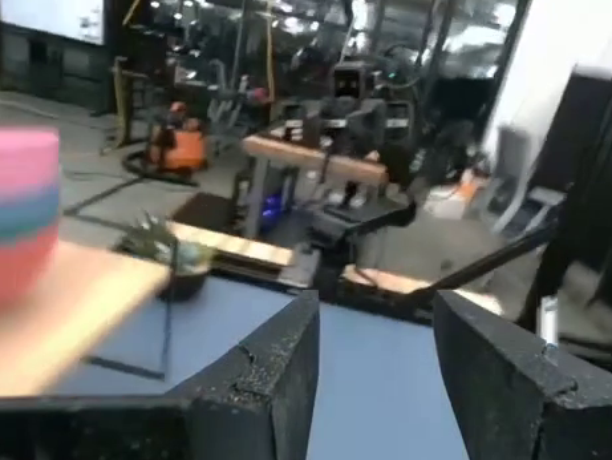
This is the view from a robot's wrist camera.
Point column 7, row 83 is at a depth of 3.64 metres.
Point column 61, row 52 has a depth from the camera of 3.49 metres.
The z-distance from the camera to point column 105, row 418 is 0.04 metres.
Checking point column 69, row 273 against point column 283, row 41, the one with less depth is point column 69, row 273.
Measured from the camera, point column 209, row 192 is 2.96 metres away.
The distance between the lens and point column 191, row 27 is 3.25 metres.
